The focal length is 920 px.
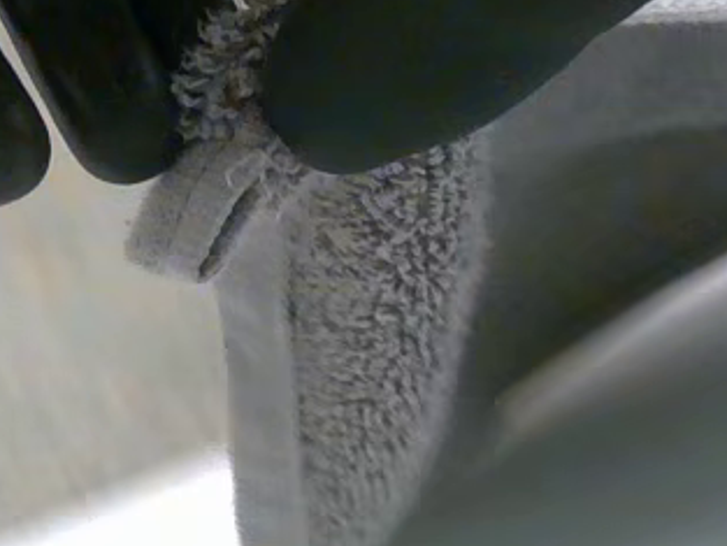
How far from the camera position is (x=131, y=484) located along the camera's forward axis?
1.842ft

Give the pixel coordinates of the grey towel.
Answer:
(377, 298)

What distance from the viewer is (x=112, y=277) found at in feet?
1.761

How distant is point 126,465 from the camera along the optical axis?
560mm

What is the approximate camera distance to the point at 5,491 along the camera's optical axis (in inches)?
21.33

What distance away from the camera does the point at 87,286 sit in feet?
1.751

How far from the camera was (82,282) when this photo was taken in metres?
0.532

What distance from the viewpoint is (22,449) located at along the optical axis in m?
0.540

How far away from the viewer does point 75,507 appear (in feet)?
1.819

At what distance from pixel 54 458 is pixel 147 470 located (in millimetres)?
57

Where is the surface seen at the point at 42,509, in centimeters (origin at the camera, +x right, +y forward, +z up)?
(-19.6, 55.0, -14.5)

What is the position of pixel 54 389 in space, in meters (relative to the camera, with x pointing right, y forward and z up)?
(-0.186, 0.539, -0.071)
